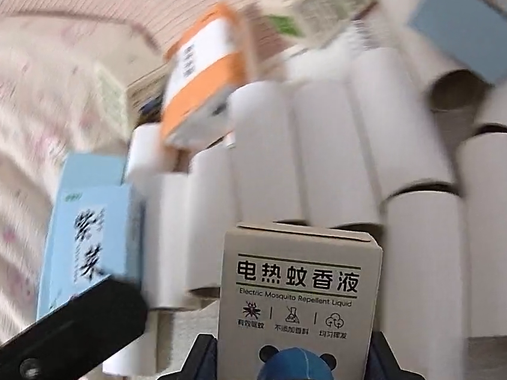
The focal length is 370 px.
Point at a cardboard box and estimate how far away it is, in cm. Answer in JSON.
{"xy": [299, 290], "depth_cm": 10.5}
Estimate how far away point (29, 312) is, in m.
0.23
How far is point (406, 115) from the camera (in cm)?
16.9
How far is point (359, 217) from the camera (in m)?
0.17
